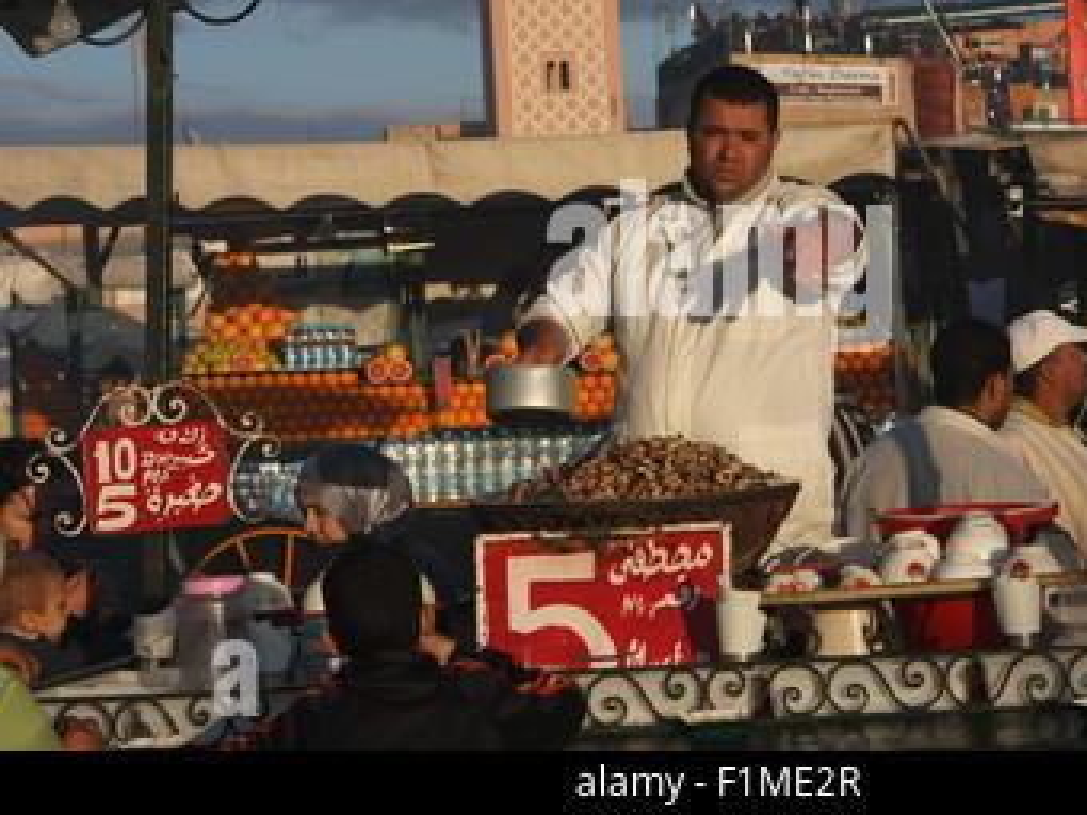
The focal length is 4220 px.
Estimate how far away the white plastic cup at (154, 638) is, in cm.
1079.2
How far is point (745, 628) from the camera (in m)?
9.069
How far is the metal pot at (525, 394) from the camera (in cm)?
972.5
